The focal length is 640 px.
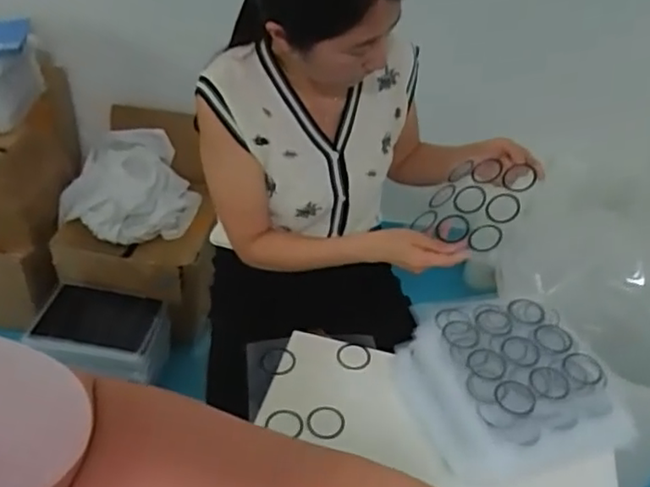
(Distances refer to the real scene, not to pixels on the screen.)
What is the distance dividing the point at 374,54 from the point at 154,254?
0.995m

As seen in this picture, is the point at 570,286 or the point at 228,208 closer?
the point at 228,208

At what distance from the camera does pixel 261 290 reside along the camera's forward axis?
1.242 metres

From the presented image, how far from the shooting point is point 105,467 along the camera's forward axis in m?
0.339

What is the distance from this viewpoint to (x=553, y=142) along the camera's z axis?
148.8 centimetres

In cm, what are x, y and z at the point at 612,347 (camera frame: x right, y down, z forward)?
(64.2, 23.2, 141.5)

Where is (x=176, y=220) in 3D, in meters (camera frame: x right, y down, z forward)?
(-0.400, -0.063, 1.733)

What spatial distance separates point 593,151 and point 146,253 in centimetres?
113.1

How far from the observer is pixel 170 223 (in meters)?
1.712

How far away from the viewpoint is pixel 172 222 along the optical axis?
5.609ft

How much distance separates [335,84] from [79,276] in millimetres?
1071

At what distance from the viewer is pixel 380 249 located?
978 millimetres

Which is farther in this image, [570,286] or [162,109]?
[162,109]

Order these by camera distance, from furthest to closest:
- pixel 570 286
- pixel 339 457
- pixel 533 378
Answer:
1. pixel 570 286
2. pixel 533 378
3. pixel 339 457

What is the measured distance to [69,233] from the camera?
1698 mm

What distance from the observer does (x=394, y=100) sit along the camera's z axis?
3.467 ft

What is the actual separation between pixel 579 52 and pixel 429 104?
334mm

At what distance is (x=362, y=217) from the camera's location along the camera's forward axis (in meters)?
1.086

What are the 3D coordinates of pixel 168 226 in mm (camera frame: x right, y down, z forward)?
(-412, -46, 1689)

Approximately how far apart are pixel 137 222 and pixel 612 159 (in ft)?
3.878

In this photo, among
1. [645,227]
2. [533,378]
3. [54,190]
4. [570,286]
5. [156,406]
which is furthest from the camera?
[54,190]

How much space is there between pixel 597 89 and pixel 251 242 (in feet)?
2.641

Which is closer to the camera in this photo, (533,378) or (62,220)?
(533,378)
